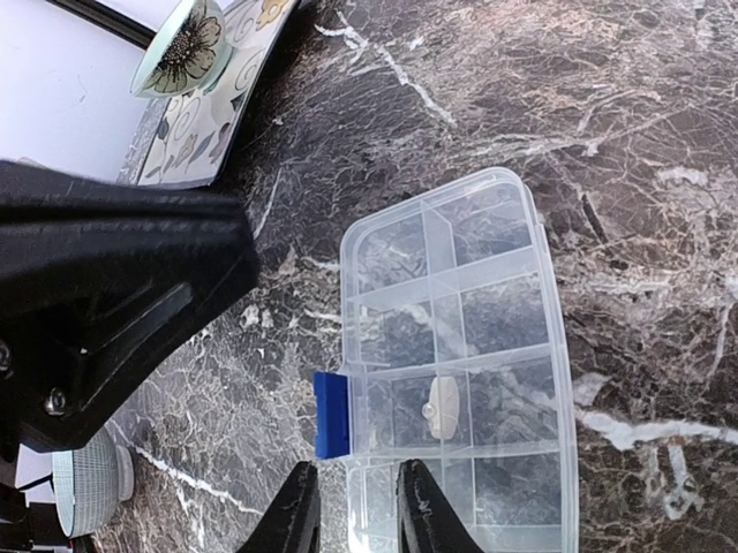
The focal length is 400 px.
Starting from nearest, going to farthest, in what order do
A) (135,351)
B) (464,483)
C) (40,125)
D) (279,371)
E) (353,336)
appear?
1. (135,351)
2. (464,483)
3. (353,336)
4. (279,371)
5. (40,125)

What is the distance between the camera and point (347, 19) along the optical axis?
0.216m

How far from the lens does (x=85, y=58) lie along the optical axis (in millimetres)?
499

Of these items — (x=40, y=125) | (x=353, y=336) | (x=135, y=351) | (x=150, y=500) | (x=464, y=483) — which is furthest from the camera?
(x=40, y=125)

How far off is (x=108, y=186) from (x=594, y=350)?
130 mm

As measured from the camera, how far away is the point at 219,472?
0.184 m

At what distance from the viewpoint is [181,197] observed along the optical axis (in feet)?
0.263

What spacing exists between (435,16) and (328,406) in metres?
0.182

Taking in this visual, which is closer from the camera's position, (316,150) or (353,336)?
(353,336)

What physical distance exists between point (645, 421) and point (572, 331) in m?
0.033

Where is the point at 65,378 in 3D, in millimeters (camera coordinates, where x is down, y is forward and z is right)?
(25, 78, -73)

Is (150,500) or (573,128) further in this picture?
(150,500)

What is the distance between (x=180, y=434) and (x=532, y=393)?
0.210m

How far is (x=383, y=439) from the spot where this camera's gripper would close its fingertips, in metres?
0.036

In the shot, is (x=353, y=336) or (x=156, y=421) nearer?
(x=353, y=336)

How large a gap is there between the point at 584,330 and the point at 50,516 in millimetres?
612

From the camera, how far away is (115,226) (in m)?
0.068

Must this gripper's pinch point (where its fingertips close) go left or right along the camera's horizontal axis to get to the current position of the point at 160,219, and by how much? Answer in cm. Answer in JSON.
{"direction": "left", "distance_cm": 4.1}

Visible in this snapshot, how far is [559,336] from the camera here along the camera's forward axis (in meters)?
0.099

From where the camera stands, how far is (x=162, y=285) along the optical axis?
0.240 ft

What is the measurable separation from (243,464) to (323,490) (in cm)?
5.5

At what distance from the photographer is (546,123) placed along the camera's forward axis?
0.118 meters

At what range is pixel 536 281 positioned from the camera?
0.358 feet

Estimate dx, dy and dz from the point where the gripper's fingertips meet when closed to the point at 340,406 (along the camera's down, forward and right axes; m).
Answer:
(-0.015, 0.016, -0.006)

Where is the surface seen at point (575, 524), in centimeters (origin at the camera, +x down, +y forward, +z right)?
(6.7, 8.2, 5.9)

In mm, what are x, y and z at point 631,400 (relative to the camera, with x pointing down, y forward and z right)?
(32, 83, 71)

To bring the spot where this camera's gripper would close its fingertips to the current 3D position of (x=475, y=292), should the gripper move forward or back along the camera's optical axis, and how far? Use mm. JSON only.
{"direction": "forward", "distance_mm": 28}
